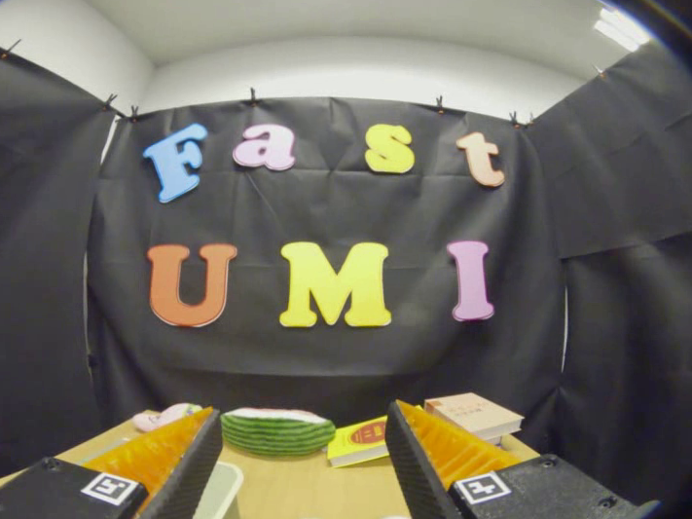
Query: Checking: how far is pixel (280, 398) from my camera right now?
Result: 34.0 in
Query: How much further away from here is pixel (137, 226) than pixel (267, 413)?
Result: 11.1 in
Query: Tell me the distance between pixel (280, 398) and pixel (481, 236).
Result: 34.5 in
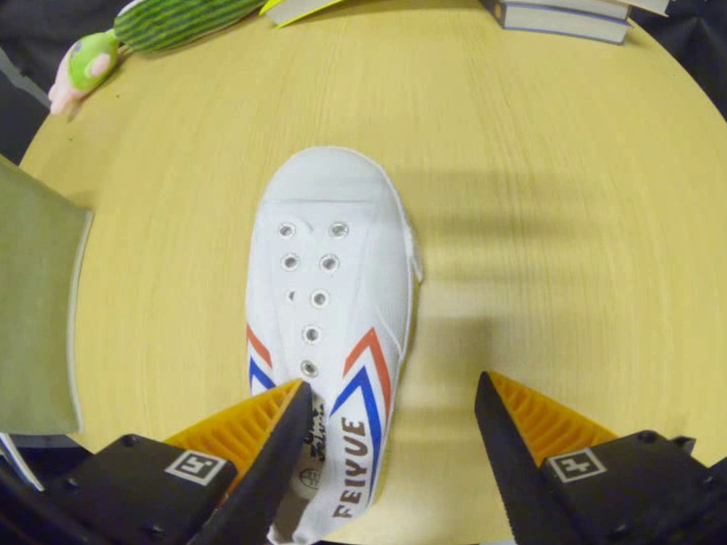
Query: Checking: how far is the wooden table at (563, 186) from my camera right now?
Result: 7.1 in
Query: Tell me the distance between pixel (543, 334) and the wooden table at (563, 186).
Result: 4.3 in
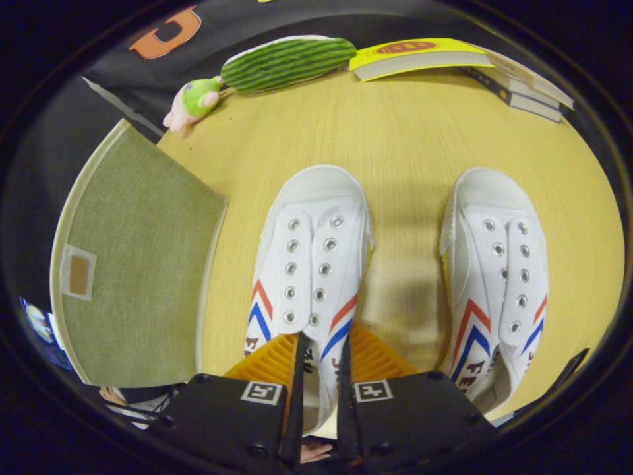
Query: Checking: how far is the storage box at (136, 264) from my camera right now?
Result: 5.3 in
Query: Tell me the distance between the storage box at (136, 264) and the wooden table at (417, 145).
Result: 12.0 in
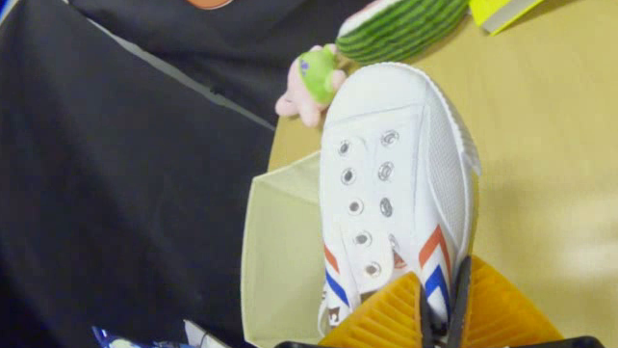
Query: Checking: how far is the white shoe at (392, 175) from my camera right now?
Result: 5.5 in
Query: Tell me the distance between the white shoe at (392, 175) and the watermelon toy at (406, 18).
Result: 17.9 in
